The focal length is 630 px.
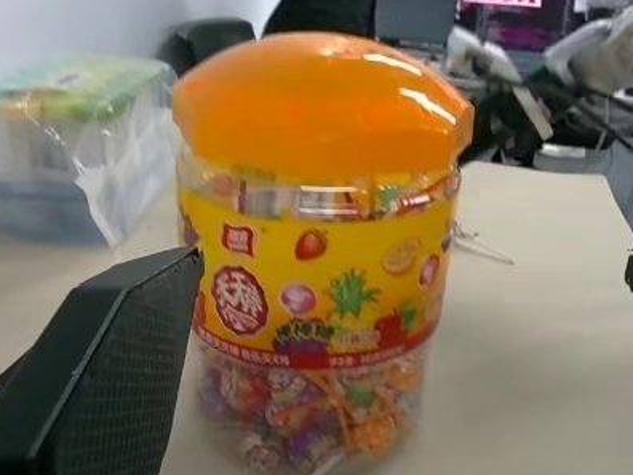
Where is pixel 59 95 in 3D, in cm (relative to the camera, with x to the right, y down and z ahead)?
(-22.5, -12.6, 57.6)

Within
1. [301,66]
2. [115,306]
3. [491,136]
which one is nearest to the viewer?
[115,306]

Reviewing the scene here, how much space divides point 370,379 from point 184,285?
223mm

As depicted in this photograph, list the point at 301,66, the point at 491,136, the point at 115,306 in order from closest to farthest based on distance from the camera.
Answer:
the point at 115,306 → the point at 301,66 → the point at 491,136

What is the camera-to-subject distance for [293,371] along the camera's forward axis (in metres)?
0.302

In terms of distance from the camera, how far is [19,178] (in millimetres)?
564

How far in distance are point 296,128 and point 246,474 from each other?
19.3 centimetres

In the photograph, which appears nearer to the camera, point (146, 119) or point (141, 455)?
point (141, 455)

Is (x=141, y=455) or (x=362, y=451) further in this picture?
(x=362, y=451)

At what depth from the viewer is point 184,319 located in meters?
0.096

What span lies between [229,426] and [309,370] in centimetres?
6.6

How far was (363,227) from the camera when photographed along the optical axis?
267mm

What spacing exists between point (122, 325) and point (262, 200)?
0.659 ft

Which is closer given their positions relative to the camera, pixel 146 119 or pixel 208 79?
pixel 208 79

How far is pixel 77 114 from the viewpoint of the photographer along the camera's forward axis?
1.825 feet

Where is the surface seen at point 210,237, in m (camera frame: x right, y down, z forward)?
(-0.047, 0.000, 0.291)

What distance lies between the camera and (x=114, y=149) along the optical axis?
56.6 cm

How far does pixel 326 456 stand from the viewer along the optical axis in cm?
32.8

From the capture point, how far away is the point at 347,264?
0.274m

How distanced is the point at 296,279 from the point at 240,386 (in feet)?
0.239

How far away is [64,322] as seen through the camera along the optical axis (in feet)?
0.237

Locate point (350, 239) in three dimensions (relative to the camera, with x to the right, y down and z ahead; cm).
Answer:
(1.5, 0.1, 26.9)

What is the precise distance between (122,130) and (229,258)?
1.115 ft
